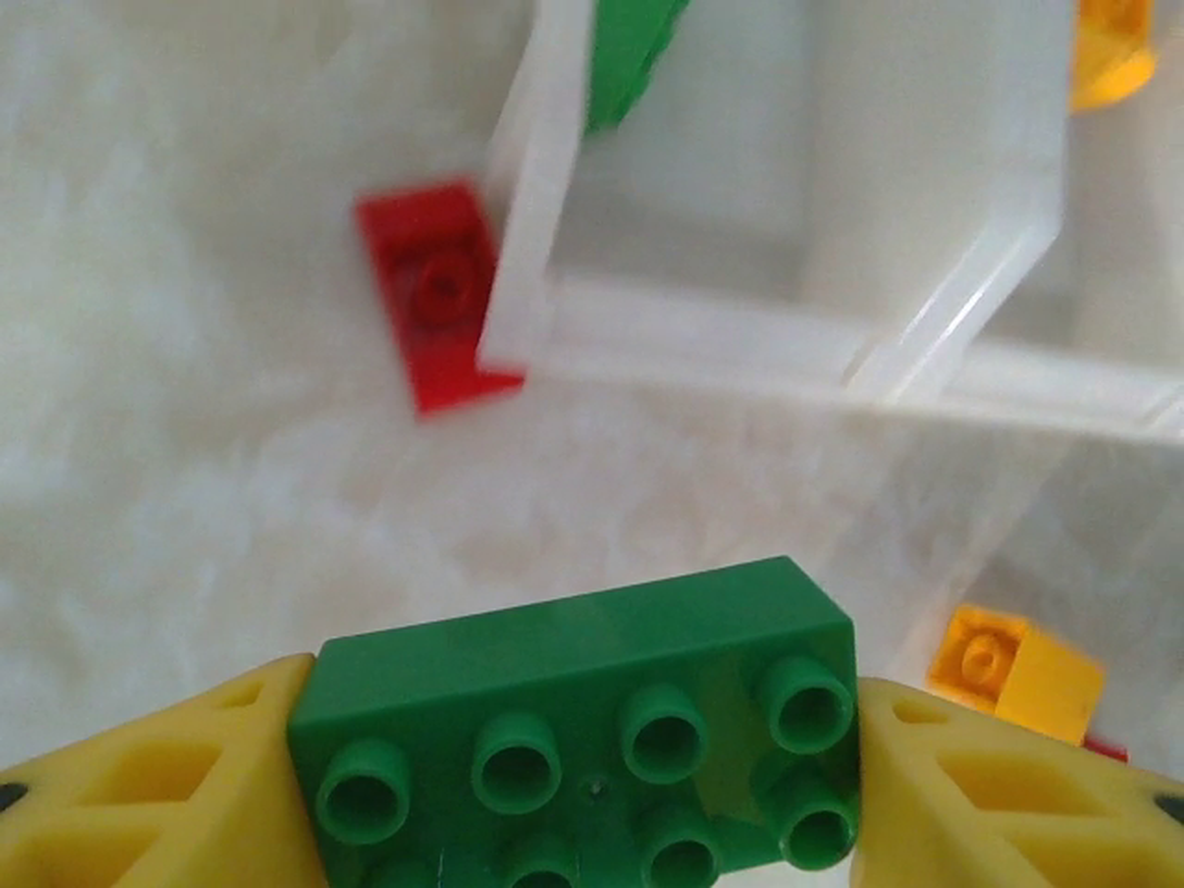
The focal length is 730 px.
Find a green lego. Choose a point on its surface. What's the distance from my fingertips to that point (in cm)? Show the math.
Where the fingertips would meet: pixel (585, 715), depth ≈ 9.4 cm
Green lego: pixel (655, 735), depth ≈ 8.1 cm
Forward = object depth - fingertip depth = 8.1 - 9.4 = -1.3 cm
Right of the fingertips ≈ 0.8 cm
Down from the fingertips ≈ -0.2 cm
Total distance = sqrt(forward^2 + right^2 + down^2) = sqrt((-1.3)^2 + 0.8^2 + (-0.2)^2) = 1.5 cm
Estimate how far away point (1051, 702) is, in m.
0.236
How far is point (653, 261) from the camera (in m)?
0.230
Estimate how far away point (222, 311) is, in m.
0.196
